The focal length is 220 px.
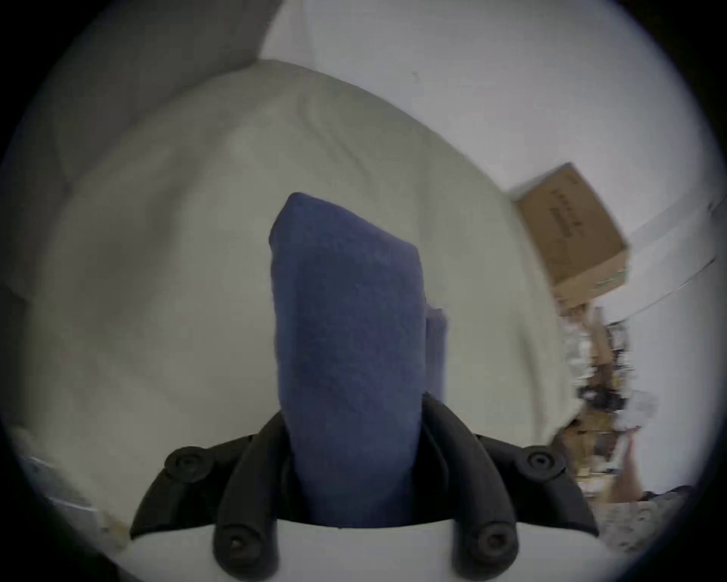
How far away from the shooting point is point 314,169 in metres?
0.281

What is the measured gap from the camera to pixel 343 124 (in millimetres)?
384

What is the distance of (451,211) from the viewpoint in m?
0.442

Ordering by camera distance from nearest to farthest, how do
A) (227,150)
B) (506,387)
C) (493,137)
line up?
1. (227,150)
2. (506,387)
3. (493,137)

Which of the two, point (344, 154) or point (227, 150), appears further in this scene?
point (344, 154)

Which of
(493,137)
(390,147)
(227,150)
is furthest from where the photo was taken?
(493,137)

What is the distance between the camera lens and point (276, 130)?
10.91 inches

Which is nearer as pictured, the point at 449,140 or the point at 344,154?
the point at 344,154

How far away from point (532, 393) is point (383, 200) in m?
0.517

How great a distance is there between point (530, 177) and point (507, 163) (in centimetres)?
20.7

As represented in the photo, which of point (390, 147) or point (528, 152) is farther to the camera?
point (528, 152)

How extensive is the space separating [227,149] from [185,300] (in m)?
0.222

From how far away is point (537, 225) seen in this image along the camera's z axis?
0.924 metres

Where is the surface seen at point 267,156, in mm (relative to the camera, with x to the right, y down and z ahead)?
(-137, -194, 248)

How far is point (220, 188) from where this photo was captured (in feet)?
0.652

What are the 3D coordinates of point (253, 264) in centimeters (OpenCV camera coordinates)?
(-10.8, -2.7, 19.3)

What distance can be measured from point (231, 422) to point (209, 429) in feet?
0.070

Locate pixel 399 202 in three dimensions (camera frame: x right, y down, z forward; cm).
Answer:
(6.2, -15.5, 34.8)

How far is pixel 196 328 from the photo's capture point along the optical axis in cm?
14.7

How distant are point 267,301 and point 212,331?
59mm

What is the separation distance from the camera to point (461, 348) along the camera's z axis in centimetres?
28.5

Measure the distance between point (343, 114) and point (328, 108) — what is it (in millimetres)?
43

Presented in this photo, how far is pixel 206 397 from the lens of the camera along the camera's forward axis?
0.435 feet
